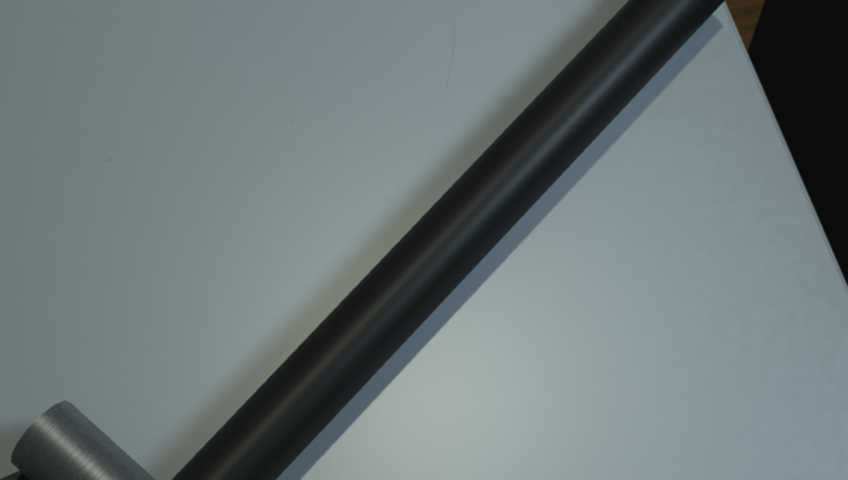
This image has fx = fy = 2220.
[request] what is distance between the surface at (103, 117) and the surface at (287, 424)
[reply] about 13.8 cm
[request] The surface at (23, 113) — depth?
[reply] about 77.3 cm
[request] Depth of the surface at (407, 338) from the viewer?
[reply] about 72.9 cm
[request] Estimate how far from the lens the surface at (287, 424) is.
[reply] about 70.8 cm
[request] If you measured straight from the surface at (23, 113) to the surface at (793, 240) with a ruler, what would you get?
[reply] about 27.0 cm
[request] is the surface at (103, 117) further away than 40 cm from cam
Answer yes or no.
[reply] yes
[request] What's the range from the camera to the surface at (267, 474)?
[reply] about 70.7 cm
